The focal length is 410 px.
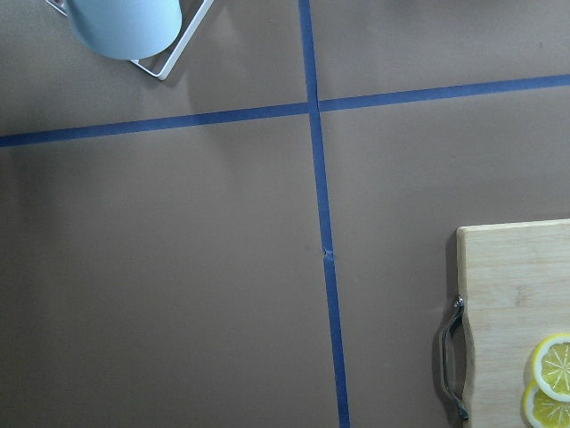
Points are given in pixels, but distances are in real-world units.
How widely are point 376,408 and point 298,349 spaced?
9.3cm

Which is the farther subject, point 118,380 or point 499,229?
point 118,380

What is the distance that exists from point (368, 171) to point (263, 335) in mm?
180

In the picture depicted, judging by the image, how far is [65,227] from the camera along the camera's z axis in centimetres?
38.3

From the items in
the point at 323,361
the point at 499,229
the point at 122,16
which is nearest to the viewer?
the point at 122,16

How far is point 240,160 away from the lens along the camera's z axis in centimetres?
37.6

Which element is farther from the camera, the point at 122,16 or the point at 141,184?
the point at 141,184

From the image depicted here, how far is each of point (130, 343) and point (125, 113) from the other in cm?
21.3

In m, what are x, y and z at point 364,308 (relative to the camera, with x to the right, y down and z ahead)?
(0.073, 0.085, 0.384)

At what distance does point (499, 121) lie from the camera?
0.37 meters

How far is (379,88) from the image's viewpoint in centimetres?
36.9

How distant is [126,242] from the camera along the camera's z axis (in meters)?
0.38

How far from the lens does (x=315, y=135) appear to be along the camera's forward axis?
0.37 m

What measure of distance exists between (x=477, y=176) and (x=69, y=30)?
0.39 meters

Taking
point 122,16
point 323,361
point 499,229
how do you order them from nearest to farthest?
1. point 122,16
2. point 499,229
3. point 323,361

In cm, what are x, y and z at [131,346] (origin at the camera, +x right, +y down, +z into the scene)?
(-14.5, 12.3, 39.1)

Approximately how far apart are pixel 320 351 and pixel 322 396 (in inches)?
1.71

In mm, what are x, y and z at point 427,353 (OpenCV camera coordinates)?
(133, 128, 386)

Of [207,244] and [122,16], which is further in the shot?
[207,244]

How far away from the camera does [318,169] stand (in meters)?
0.38

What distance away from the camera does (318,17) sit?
1.198ft

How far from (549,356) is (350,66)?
1.018 ft

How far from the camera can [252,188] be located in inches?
14.87
